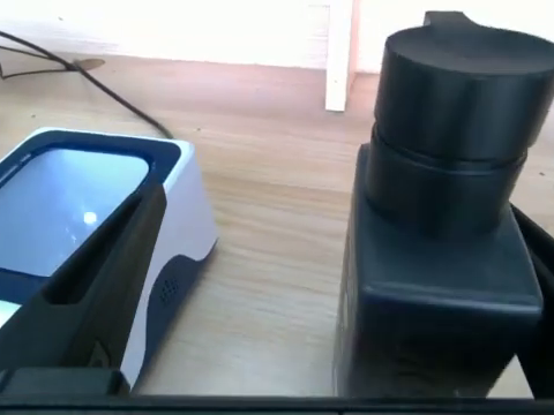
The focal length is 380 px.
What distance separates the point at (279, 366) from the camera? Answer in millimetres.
165 mm
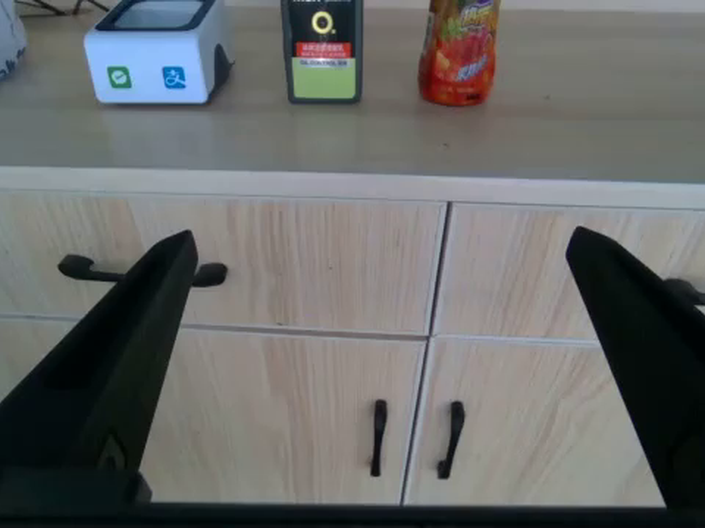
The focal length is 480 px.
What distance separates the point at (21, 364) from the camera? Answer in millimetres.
380 mm
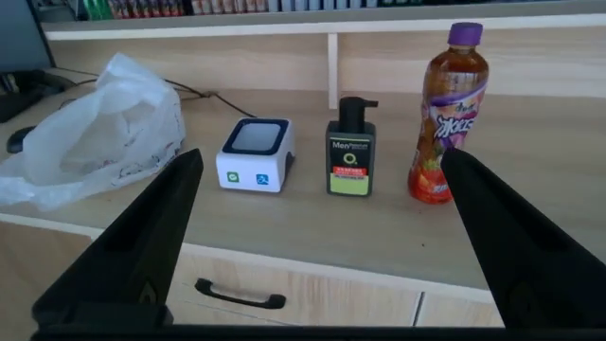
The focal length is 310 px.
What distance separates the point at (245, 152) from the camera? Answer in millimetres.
442 mm
